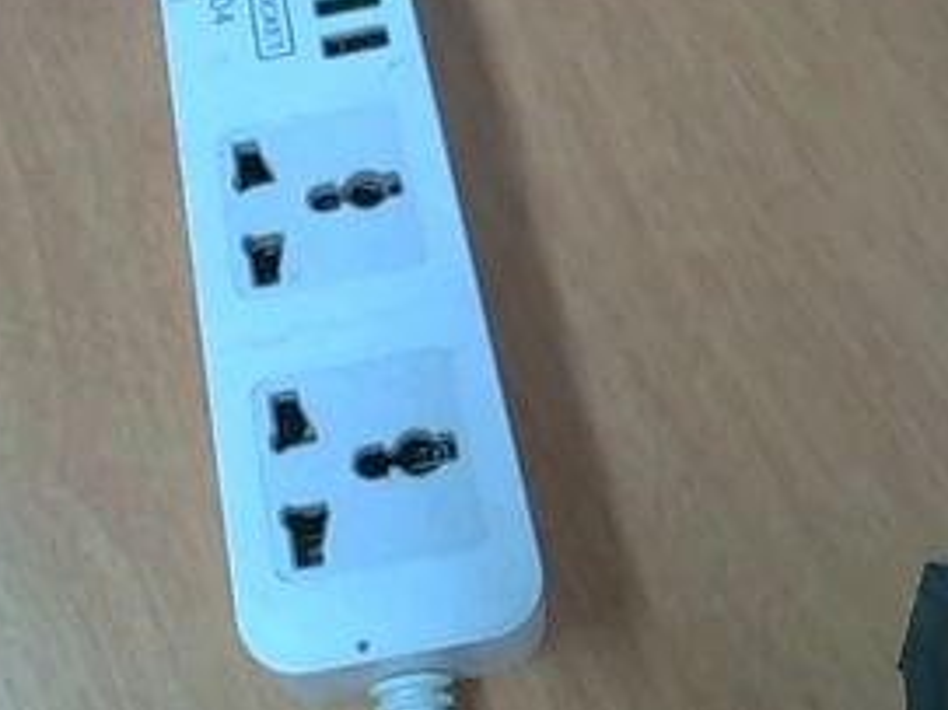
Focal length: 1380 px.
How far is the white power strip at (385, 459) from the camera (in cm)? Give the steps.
Actual size: about 4.9 cm
Edge pixels: (221, 507), (513, 423)
Size in the image = sqrt((513 - 221)^2 + (507 - 423)^2) = 304 px
Distance = focal length * actual size / size in the image = 1380 * 4.9 / 304 = 22.2 cm
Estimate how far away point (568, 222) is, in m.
0.27
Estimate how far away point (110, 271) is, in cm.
28.0
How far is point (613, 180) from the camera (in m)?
0.28
